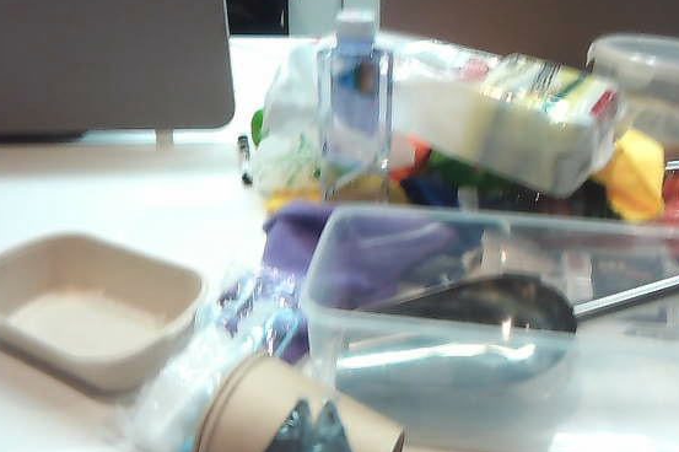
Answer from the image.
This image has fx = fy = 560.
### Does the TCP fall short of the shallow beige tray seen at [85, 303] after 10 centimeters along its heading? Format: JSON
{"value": true}

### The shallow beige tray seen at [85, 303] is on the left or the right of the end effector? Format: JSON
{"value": "left"}

